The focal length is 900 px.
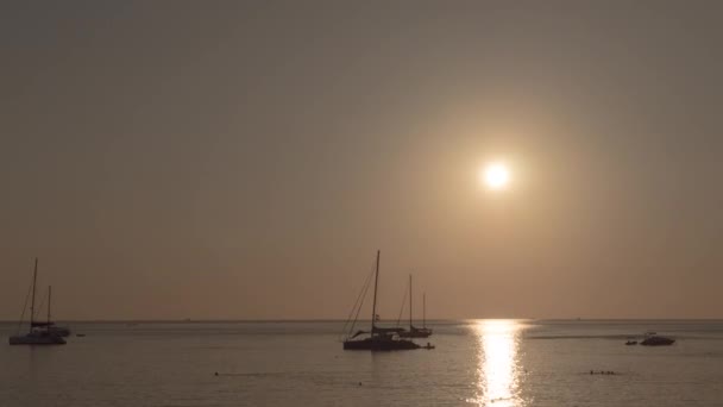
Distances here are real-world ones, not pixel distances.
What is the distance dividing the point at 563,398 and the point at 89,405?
125 feet

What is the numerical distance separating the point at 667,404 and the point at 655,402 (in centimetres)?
91

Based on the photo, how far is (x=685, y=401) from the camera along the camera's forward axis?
73.9 metres

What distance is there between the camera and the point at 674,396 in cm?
7700

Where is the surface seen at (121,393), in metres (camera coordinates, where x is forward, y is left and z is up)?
(78.44, 20.78, -16.45)

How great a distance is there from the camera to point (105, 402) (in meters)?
71.5

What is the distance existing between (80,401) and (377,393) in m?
24.7

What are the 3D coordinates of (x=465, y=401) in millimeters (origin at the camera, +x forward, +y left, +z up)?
(72562, -8350, -15888)

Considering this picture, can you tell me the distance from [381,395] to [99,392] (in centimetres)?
2499

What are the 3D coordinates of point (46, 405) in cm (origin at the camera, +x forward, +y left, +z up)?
(7062, 2457, -1574)

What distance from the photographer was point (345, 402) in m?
71.6

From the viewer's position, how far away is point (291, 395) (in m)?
76.2

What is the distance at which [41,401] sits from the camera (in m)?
73.2

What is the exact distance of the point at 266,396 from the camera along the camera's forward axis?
7538 cm

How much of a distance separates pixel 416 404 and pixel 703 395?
25707 millimetres

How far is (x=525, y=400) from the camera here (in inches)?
2911

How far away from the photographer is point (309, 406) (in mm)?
69000

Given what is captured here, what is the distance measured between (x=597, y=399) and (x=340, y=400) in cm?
2100
